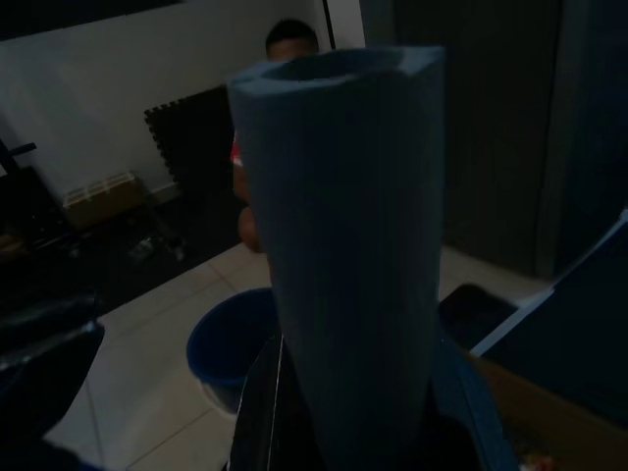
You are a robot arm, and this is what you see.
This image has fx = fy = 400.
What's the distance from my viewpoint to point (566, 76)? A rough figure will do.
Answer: Roughly 89 centimetres.
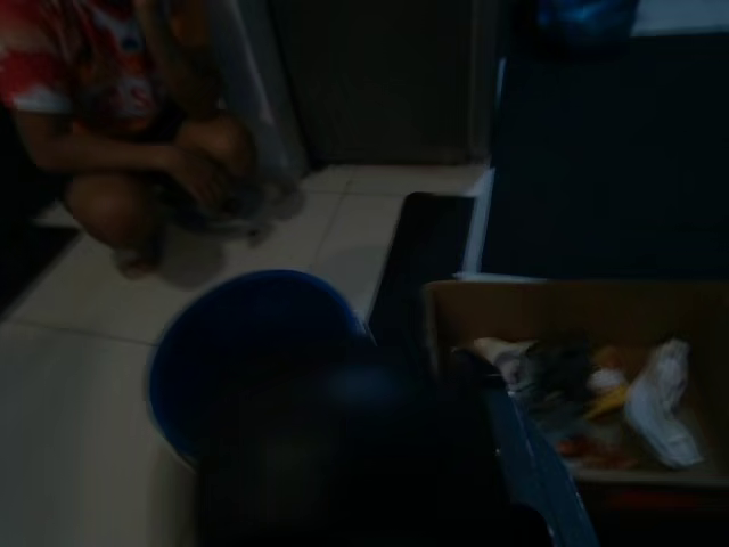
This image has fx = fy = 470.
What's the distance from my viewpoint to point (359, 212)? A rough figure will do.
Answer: Roughly 122 centimetres.
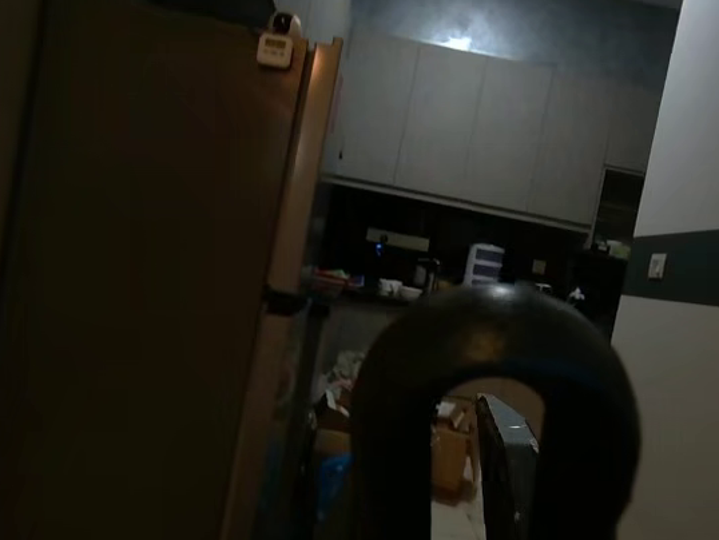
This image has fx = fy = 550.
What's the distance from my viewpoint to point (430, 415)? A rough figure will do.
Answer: Roughly 6 centimetres.
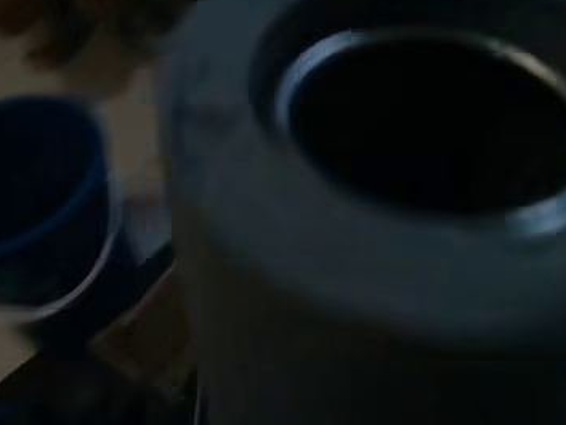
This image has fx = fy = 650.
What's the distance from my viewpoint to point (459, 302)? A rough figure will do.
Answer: Roughly 4 centimetres.
